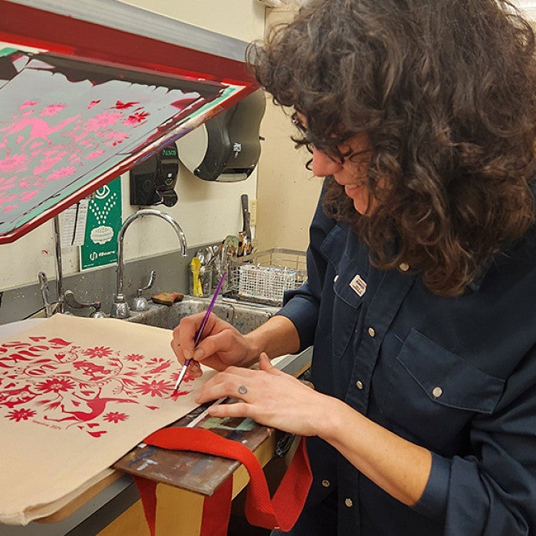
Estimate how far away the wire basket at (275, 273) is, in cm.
222.5
